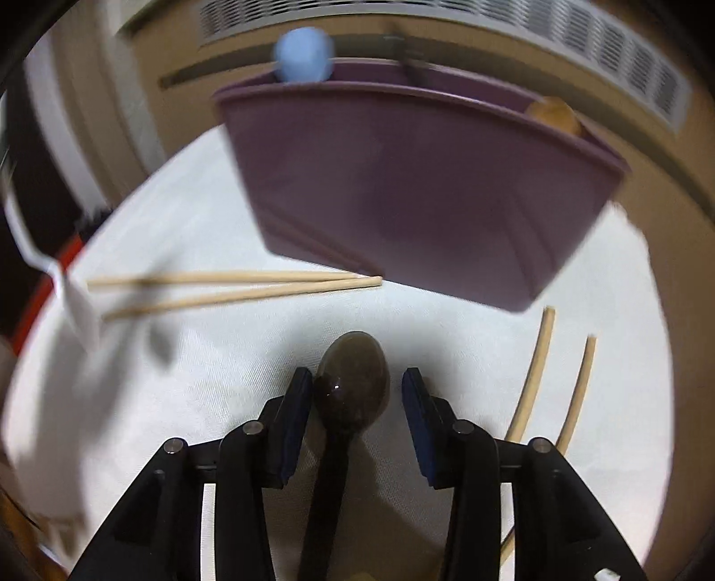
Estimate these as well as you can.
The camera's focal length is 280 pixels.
- what depth is the dark spoon located at 352,379 at
A rough figure will do.
- 11 cm
- what depth is the holder located at 402,188 at
A rough figure will do.
- 11 cm
- Work out how far the surface at 570,386 is from the camera's viewpoint. A rough figure will do.
- 11 cm
- Which is the more faraway one, the surface at 341,150 or the surface at 251,500?
- the surface at 341,150
- Which one's further back, the surface at 274,201 or the surface at 496,147?
- the surface at 274,201
- Which is farther from the spot the photo was taken from, the surface at 382,335 or the surface at 245,103?
- the surface at 382,335
- Give an estimate of the distance between the dark spoon located at 352,379 and the surface at 341,150. A rough figure will do.
- 9 cm
